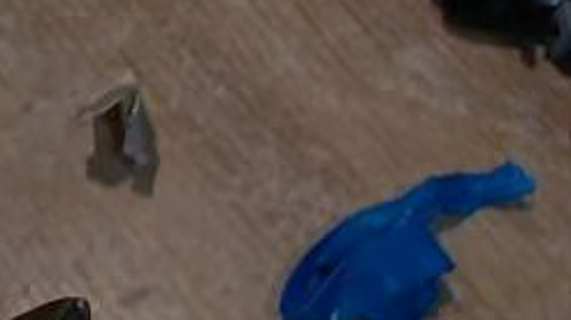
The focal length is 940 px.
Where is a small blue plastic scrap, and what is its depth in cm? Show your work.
Location: (377, 265)
Endpoints: (360, 211), (440, 291)
Size in the image = √((440 - 360)² + (291 - 211)²) = 113 px
Actual size ≈ 2.0 cm
Distance = focal length · actual size / size in the image = 940 · 2.0 / 113 = 16.6 cm
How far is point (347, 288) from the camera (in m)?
0.161
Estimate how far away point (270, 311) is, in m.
0.162
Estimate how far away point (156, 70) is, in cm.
19.2
